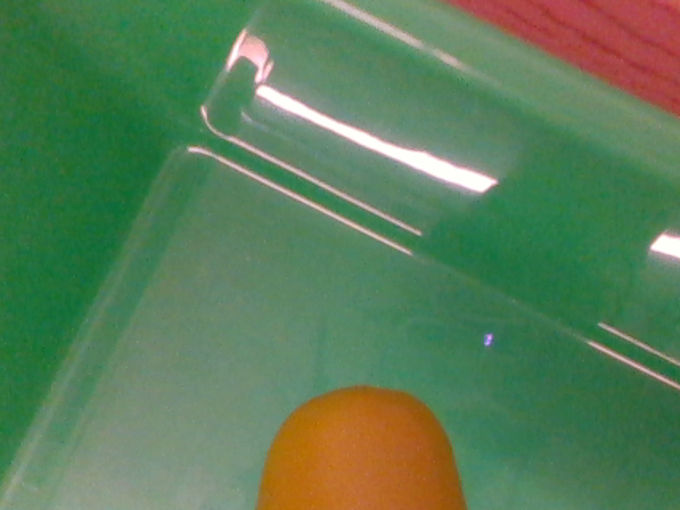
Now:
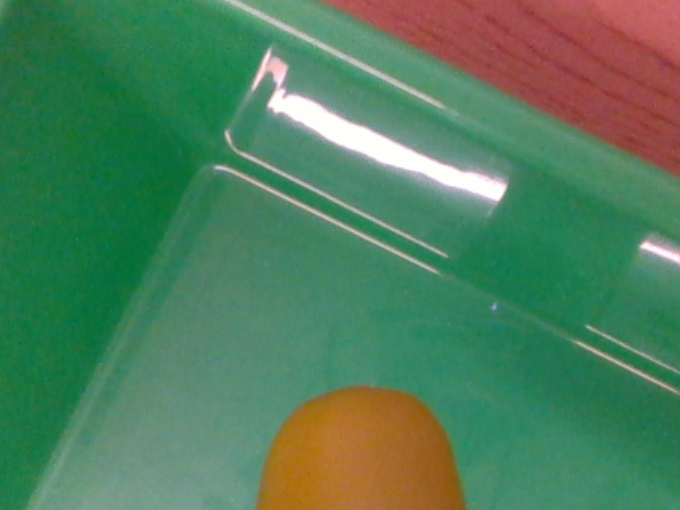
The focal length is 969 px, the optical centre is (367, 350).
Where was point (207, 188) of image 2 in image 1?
[182, 172]
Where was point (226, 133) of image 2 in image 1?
[203, 111]
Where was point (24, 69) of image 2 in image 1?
out of view
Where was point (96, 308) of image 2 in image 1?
[58, 306]
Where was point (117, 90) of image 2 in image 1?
[73, 55]
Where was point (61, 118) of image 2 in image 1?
[5, 87]
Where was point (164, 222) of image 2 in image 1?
[137, 209]
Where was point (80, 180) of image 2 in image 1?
[33, 161]
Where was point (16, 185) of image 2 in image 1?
out of view
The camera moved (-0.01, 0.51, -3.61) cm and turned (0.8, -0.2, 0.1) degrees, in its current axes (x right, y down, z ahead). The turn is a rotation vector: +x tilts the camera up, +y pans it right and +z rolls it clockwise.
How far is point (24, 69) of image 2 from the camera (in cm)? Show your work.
Same point in image 1: out of view, so can't triangulate
Estimated depth: about 23.3 cm
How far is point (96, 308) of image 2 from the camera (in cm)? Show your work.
Same point in image 1: (58, 306)
Lens distortion: small
Corrected for the turn = (58, 306) rotated by (-0.8, 0.2, -0.1) degrees = (62, 320)
Parallax in x = 62 - 96 = -34 px
Pixels from centre = 62 - 367 = -305 px
Depth = (focal length * move right - pixels from centre * move ahead) / parallax = (969 * (-0.01) - (-305) * (-3.61)) / (-34) = (-9.69 - 1101.05) / (-34) = -1110.74 / (-34) = 32.7 cm
